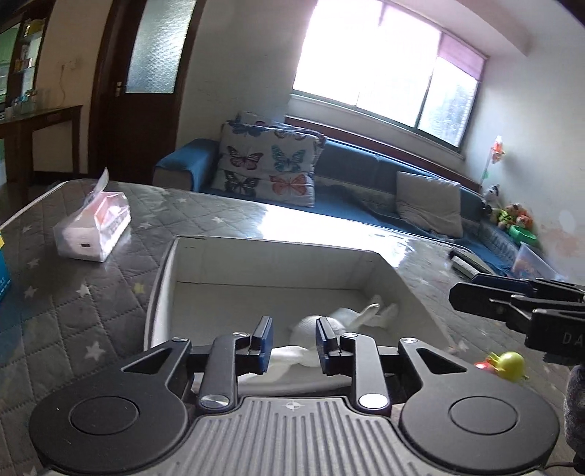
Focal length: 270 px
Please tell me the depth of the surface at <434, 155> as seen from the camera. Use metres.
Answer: about 2.504 m
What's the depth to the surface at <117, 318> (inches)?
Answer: about 10.0 in
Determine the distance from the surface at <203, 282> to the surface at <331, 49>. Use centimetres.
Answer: about 275.3 cm
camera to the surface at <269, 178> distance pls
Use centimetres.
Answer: about 154.8 cm
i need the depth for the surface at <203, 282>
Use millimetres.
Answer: about 336 mm
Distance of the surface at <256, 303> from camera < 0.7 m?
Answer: yes
